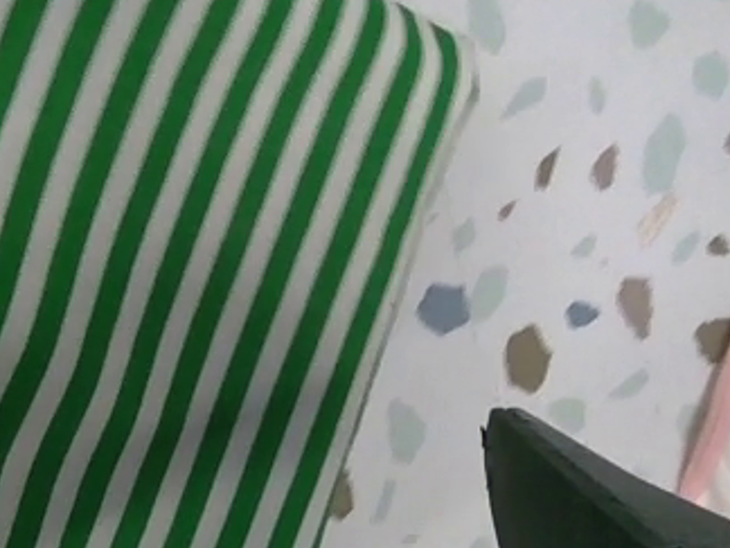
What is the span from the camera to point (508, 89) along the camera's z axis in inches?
7.99

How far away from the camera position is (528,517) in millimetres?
126

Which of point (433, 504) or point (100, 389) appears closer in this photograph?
point (100, 389)

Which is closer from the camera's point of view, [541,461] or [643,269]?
[541,461]

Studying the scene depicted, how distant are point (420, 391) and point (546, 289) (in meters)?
0.04

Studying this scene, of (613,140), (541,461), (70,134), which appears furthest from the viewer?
(613,140)

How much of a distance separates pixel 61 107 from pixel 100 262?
0.03m

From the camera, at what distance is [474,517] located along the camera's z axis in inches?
8.90

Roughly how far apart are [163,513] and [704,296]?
169 millimetres

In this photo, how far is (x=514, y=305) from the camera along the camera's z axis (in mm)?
219

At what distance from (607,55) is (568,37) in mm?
14

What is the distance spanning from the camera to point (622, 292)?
241 millimetres

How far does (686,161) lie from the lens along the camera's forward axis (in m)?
0.24

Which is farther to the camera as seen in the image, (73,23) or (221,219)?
(221,219)

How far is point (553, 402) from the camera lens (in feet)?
0.77

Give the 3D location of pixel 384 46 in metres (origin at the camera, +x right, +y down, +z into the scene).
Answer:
(0.004, -0.045, 0.175)

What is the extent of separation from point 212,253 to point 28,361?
39 millimetres

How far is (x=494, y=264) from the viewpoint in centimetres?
21.2

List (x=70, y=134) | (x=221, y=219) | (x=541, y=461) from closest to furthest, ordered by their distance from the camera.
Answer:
(x=541, y=461), (x=70, y=134), (x=221, y=219)

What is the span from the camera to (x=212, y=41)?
15.5cm

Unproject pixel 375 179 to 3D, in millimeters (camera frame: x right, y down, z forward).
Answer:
(2, -19, 183)

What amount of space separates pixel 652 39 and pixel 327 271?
108 millimetres

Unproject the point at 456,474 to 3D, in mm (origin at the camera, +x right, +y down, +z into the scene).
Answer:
(22, 49, 220)
